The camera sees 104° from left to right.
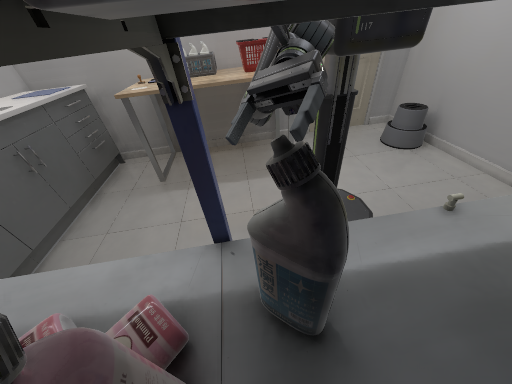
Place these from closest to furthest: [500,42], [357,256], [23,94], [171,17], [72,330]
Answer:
[72,330]
[171,17]
[357,256]
[500,42]
[23,94]

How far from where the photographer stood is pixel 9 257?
1226 mm

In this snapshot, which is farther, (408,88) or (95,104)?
(408,88)

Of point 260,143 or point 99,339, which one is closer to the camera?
point 99,339

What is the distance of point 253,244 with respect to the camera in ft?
0.64

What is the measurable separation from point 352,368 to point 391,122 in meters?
2.76

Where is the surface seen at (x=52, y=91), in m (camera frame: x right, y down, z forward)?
(-1.844, -0.911, 1.826)

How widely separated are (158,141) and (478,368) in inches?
115.87

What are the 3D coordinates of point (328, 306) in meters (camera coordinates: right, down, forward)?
(0.072, 0.114, 0.201)

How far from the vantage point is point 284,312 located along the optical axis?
9.53 inches

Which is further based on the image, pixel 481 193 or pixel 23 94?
pixel 23 94

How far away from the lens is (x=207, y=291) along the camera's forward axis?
314mm

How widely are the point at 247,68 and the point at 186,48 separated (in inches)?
29.90

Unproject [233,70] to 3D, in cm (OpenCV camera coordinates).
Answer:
(-22.9, -123.8, 205.3)

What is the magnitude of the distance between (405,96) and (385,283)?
120.67 inches

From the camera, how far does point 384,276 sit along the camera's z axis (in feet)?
1.01

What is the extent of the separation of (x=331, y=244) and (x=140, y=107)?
109.90 inches

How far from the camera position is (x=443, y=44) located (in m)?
1.98

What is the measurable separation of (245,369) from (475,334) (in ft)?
0.92

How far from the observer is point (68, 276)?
0.36 metres

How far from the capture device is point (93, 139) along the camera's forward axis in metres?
2.09

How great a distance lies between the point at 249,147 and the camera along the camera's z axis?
8.617 feet

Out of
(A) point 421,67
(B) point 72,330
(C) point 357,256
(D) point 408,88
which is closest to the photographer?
(B) point 72,330
